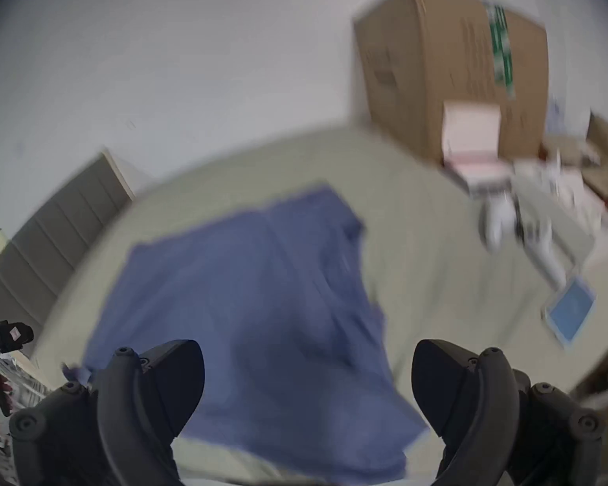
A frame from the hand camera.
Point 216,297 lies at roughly 0.371 m from the camera.
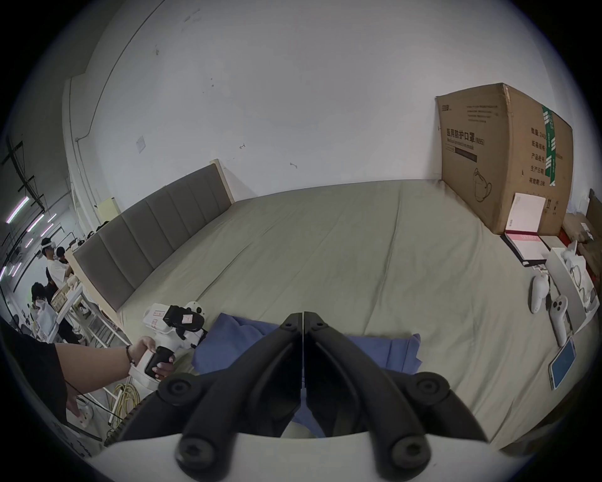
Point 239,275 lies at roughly 0.528 m from the camera.
